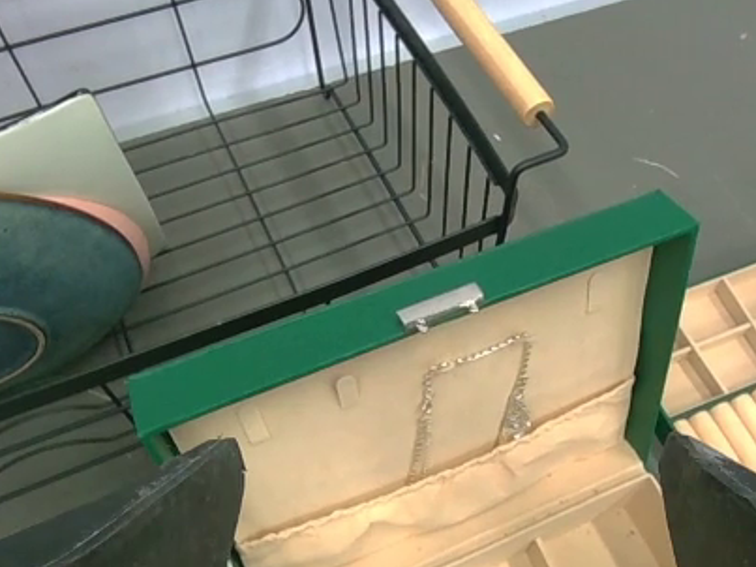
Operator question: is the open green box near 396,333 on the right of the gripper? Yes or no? no
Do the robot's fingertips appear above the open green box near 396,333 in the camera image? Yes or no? no
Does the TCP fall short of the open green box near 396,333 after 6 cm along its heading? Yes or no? yes
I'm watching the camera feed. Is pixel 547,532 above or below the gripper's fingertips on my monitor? below
